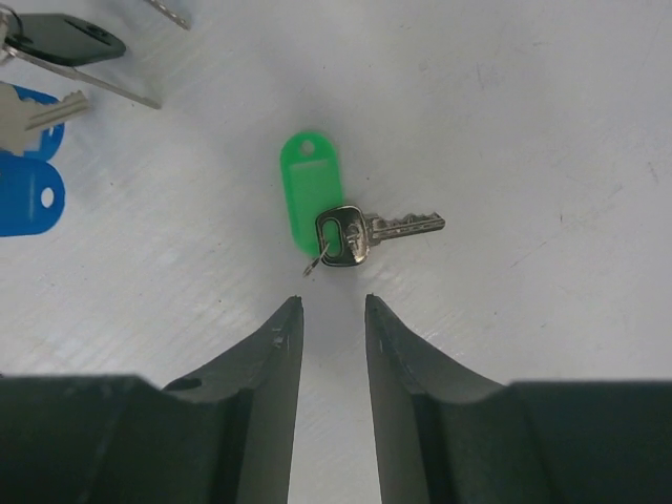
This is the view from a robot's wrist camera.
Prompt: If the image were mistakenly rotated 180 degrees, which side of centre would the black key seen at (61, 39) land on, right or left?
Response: Right

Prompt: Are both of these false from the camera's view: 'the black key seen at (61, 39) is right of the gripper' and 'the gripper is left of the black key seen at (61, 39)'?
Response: Yes

